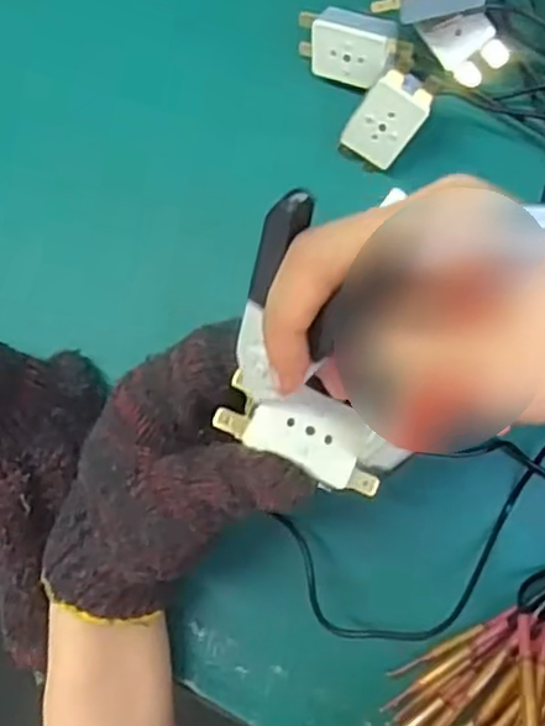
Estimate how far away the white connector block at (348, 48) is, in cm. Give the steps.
Opposite edges: (298, 23), (411, 52)
Physical size ≈ 5.6 cm
Size in the image = √((411 − 298)² + (52 − 23)²) = 117 px
Focal length ≈ 780 px
Depth = focal length × physical size ÷ size in the image = 780 × 5.6 ÷ 117 = 37.3 cm
